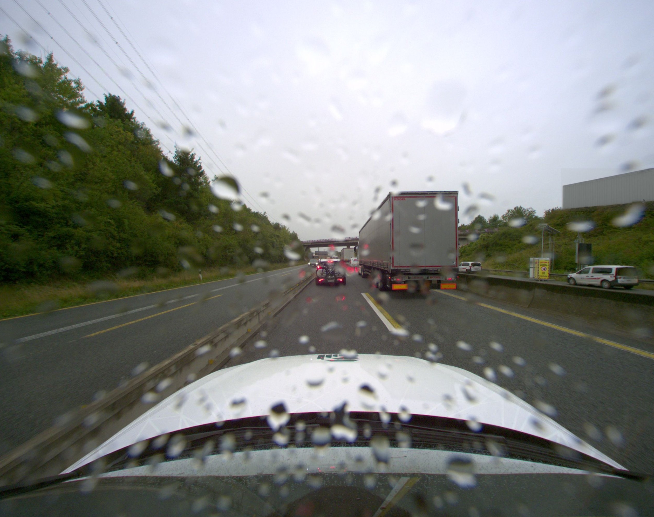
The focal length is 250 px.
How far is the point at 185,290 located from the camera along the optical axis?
13.4 meters

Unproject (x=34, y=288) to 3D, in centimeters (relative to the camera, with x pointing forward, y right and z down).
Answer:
(1068, -1193, 120)

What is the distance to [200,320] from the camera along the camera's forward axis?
647 cm

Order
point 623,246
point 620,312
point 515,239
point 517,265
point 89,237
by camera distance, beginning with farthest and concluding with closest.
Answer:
1. point 515,239
2. point 517,265
3. point 623,246
4. point 89,237
5. point 620,312

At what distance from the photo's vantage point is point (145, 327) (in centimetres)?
588

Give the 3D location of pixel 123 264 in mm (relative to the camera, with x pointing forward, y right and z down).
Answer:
(16412, -12874, 396)

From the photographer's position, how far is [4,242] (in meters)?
9.62

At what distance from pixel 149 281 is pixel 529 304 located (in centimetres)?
1950

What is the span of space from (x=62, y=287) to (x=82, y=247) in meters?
2.80

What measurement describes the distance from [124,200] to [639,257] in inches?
1743

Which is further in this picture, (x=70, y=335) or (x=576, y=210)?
(x=576, y=210)

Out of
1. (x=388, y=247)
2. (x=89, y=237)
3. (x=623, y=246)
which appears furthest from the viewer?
(x=623, y=246)

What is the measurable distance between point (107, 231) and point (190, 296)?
803cm

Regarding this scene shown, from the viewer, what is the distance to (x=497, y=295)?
9.06 meters

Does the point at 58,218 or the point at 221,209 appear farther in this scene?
the point at 221,209

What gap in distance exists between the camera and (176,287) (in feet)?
47.1

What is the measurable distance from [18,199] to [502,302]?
19.8 metres

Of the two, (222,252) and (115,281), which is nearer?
(115,281)

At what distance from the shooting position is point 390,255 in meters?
9.16

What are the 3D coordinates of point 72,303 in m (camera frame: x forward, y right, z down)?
(9.29, -9.08, 1.58)

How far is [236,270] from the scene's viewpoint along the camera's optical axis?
2875cm

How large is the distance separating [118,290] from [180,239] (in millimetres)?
10645

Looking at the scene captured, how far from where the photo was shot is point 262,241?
46.5m
